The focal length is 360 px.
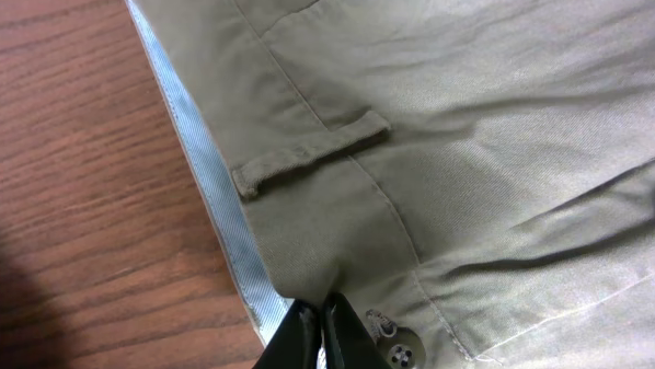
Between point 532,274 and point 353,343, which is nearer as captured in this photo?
point 353,343

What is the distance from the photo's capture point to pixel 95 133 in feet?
0.539

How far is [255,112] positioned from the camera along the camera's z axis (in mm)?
163

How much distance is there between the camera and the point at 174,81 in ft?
0.541

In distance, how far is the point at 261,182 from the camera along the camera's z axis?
0.157 meters

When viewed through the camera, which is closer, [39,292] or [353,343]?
[353,343]

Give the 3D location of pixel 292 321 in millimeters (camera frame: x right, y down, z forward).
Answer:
(-7, 29, 74)

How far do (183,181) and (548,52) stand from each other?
0.173 meters

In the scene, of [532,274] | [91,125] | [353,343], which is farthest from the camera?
[91,125]

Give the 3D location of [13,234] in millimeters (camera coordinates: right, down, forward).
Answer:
(-147, 24, 162)

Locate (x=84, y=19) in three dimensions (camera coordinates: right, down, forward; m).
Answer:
(-0.119, -0.081, 0.171)

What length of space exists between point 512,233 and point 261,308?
4.31 inches

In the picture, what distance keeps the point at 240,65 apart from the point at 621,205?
176 millimetres

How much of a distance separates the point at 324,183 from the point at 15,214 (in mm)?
146

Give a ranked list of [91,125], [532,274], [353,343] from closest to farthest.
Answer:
1. [353,343]
2. [532,274]
3. [91,125]

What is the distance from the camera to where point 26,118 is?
0.168 m

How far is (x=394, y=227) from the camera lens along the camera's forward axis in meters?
0.151

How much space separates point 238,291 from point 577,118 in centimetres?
16.4

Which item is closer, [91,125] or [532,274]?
[532,274]

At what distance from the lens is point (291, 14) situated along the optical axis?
6.58 inches

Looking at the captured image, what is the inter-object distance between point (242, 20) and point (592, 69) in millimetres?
160

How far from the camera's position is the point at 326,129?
161 millimetres

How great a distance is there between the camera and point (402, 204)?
153 millimetres
